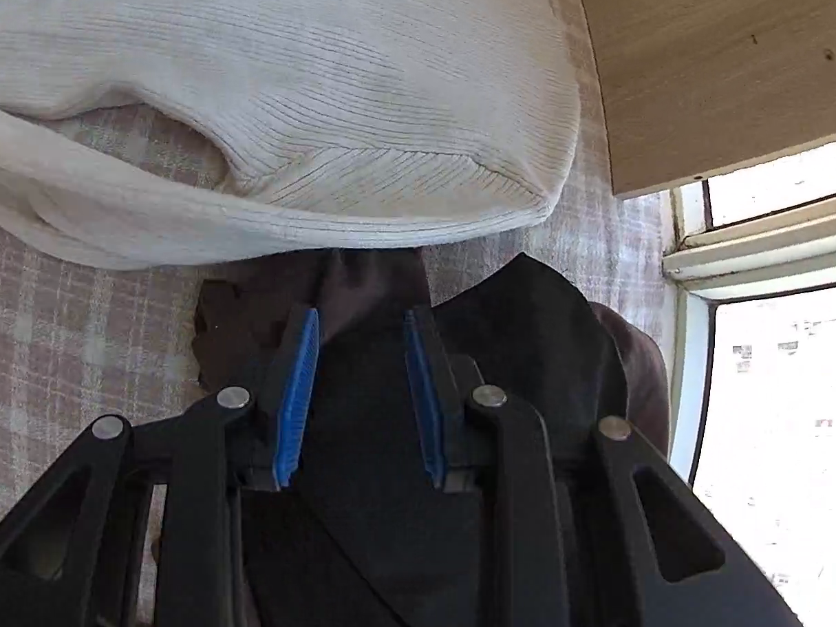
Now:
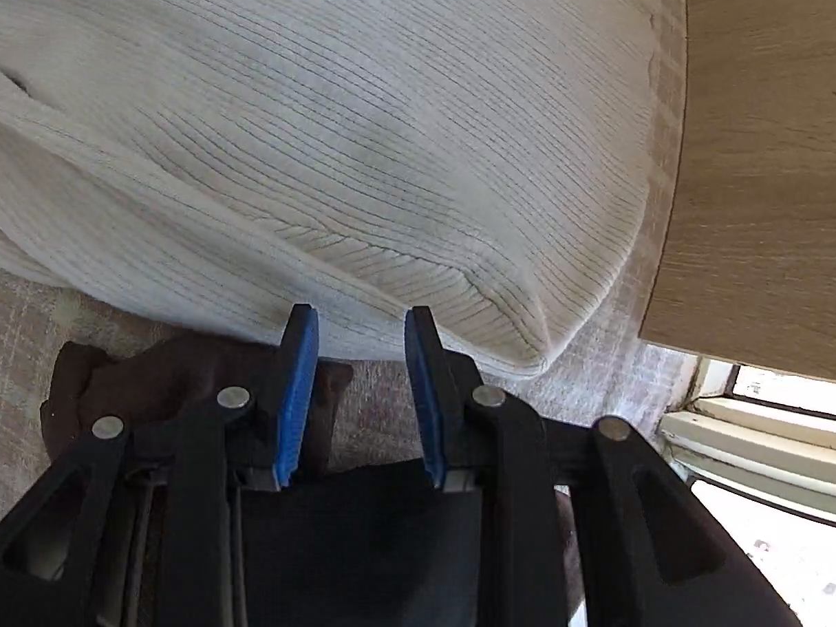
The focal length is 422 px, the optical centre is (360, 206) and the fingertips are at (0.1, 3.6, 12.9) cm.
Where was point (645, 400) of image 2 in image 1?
[641, 245]
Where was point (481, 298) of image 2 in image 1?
[489, 172]
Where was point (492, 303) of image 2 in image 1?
[498, 174]
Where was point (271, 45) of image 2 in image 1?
[300, 38]
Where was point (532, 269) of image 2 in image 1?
[515, 147]
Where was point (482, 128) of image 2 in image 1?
[452, 65]
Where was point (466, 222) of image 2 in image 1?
[461, 122]
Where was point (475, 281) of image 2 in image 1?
[481, 161]
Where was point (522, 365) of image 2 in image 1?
[535, 209]
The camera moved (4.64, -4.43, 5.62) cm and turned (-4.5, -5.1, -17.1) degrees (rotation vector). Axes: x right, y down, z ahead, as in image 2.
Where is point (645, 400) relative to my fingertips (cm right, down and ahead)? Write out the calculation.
Same point in image 1: (641, 245)
Lens distortion: too large to triangulate
Depth ~ 17.7 cm
Right of the camera ~ 15.9 cm
Down from the camera ~ 10.8 cm
Offset = (right, down, depth) - fingertips = (15.9, 10.8, 17.7) - (0.1, 3.6, 12.9) = (15.8, 7.2, 4.8) cm
Would closing now pinch that exact spot? no
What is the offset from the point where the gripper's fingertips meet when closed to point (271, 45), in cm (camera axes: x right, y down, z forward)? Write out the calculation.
Same point in image 1: (300, 38)
Lens distortion: small
With the camera's turn undone = (300, 38) rotated by (4.5, 5.1, 17.1) degrees = (395, -6)
Shift in x = 395 - 271 = 124 px
Pixels from centre = 395 - 360 = 35 px
Depth = (focal length * move right - pixels from centre * move ahead) / shift = (422 * 4.64 - 35 * 5.62) / 124 = (1958.08 - 196.7) / 124 = 1761.38 / 124 = 14.2 cm
Right of the camera ~ -3.2 cm
Down from the camera ~ -5.8 cm
Offset = (right, down, depth) - fingertips = (-3.2, -5.8, 14.2) - (0.1, 3.6, 12.9) = (-3.3, -9.4, 1.3) cm
Would closing now pinch that exact spot? no
